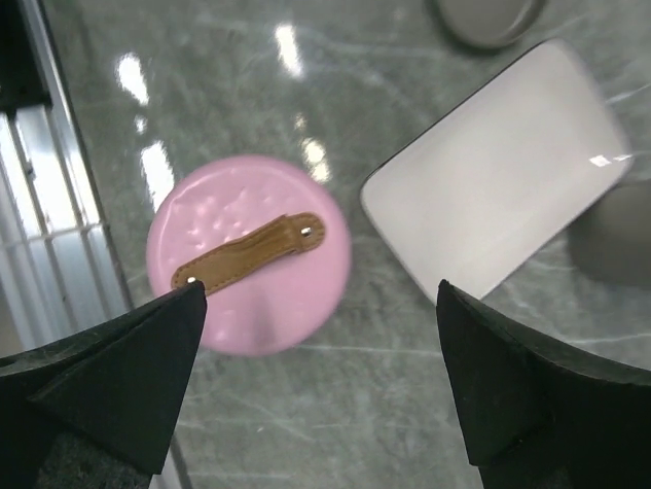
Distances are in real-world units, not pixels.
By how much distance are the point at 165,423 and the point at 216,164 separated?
0.439 feet

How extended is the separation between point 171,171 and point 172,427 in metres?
0.280

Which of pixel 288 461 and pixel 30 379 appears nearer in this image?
pixel 30 379

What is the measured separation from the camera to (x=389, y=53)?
1.244 feet

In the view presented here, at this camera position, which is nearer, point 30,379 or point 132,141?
point 30,379

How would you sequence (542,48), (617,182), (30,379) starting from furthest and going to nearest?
1. (617,182)
2. (542,48)
3. (30,379)

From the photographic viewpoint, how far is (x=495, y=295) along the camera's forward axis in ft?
1.326

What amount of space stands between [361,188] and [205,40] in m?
0.192

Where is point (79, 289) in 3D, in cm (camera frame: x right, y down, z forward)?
(-21.2, 3.9, 35.1)

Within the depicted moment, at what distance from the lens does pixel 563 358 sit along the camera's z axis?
0.078m

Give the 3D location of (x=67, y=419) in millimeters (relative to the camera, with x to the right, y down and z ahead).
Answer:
(-47, 32, 74)

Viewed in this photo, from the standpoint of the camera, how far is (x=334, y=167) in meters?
0.377

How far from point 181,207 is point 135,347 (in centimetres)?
11.8

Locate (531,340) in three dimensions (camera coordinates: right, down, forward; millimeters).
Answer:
(46, 21, 90)

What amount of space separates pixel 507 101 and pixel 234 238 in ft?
1.018

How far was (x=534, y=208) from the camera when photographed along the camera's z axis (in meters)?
0.387

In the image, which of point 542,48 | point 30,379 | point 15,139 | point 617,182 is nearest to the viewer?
point 30,379

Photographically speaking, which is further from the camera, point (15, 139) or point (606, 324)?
point (606, 324)

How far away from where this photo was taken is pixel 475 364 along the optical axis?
0.107 meters

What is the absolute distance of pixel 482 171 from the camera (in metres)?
0.385

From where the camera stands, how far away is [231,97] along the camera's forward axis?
14.26 inches

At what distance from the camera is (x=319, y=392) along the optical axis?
38.4 centimetres

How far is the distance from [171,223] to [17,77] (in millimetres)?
249
